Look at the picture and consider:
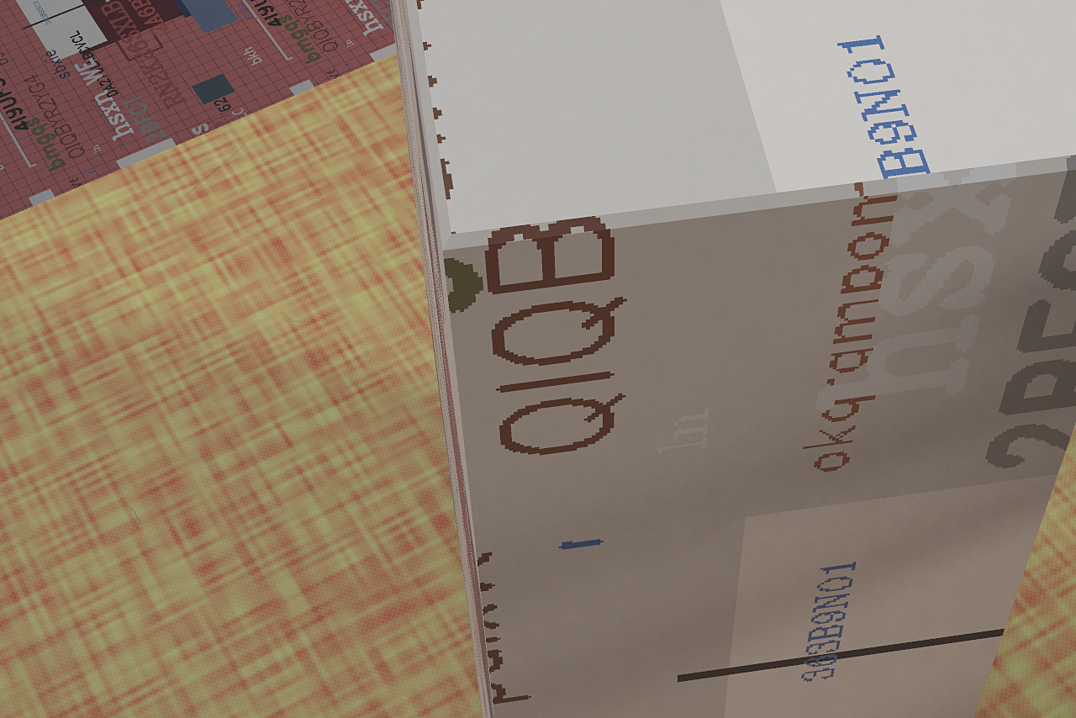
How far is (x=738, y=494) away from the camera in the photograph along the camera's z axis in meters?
0.171

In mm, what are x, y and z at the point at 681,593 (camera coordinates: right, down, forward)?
(14, 23, 183)

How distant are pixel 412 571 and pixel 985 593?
0.299 metres

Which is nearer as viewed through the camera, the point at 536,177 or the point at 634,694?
the point at 536,177

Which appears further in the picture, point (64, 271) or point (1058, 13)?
point (64, 271)

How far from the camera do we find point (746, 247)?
14.3 cm

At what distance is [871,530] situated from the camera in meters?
0.179

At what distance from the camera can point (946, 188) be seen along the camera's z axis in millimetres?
140

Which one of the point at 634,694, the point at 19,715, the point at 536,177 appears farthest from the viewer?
the point at 19,715

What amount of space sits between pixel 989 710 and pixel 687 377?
1.056 ft

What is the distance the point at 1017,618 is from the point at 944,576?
291 millimetres

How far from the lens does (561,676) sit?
0.636 ft

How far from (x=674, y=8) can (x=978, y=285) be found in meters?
0.033

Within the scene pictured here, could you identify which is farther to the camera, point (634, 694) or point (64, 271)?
point (64, 271)

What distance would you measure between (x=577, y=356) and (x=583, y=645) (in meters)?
0.048

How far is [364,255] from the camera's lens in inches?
21.43

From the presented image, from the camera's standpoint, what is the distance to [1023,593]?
46.9 cm

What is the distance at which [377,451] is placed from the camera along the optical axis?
0.502m

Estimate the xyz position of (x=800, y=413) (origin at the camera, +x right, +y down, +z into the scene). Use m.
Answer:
(0.023, 0.005, 0.161)

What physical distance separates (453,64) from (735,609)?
6.8cm

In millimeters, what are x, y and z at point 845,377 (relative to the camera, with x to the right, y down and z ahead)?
(26, 2, 158)

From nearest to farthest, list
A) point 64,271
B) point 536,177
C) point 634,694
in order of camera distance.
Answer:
point 536,177, point 634,694, point 64,271

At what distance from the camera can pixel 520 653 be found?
0.189m
